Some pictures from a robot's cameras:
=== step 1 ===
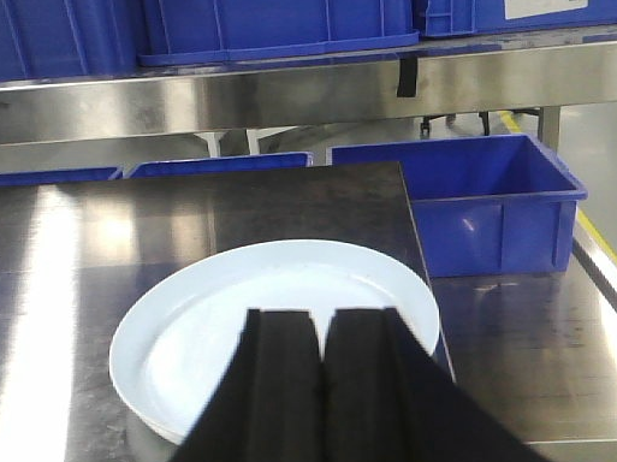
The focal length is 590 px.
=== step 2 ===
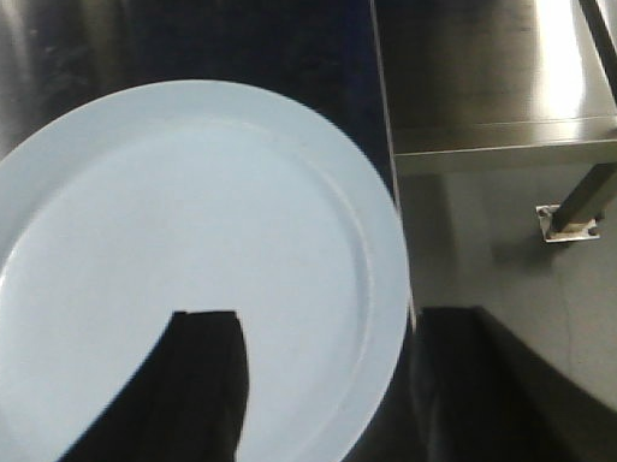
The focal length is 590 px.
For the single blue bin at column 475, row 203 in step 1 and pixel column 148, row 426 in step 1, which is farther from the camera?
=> The single blue bin at column 475, row 203 in step 1.
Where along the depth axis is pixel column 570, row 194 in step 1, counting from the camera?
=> 1.058 metres.
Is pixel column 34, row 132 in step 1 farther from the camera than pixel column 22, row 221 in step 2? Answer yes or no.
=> Yes.
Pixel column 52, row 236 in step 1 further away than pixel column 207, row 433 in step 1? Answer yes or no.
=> Yes.
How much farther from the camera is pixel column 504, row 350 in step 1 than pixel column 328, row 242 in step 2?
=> 0.705 metres.
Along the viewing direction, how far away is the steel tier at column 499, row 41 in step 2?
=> 0.827 metres.
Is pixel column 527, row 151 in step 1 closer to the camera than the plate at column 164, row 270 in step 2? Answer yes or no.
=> No.
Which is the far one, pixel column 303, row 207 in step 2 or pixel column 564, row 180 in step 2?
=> Pixel column 564, row 180 in step 2.
